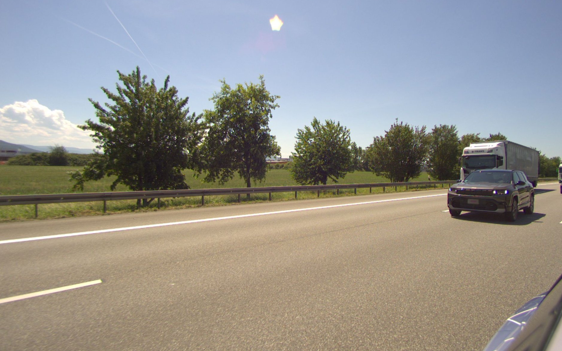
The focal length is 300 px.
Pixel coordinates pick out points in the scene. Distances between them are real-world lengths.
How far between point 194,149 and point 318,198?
9.08 meters

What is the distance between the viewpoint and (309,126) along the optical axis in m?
26.1

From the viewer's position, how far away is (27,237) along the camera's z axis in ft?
22.7

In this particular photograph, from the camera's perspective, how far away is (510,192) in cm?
927

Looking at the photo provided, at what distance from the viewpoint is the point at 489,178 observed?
1173cm

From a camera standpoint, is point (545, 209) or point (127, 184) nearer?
point (545, 209)

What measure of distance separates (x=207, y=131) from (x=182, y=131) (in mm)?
4131

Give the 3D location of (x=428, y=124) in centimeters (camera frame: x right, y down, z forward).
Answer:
(1738, -575, 3515)

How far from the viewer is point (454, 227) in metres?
8.03

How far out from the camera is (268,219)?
9.32 metres

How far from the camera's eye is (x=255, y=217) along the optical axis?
965 cm

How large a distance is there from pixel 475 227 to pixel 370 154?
90.4ft

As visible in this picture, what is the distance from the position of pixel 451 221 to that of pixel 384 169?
78.5ft

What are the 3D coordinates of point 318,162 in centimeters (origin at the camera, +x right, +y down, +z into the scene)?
(317, -108, 2527)

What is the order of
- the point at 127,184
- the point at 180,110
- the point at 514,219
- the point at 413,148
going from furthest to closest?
the point at 413,148, the point at 180,110, the point at 127,184, the point at 514,219

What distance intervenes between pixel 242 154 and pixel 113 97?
26.4ft

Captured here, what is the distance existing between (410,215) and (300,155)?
16.2 metres

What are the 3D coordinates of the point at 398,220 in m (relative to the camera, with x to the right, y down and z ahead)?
(3.60, 1.33, 9.18)

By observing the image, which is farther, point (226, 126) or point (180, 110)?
point (226, 126)

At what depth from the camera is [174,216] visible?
9.72 metres

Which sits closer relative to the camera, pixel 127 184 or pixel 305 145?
pixel 127 184

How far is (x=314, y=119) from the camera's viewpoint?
2749cm

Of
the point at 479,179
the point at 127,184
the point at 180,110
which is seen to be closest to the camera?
the point at 479,179
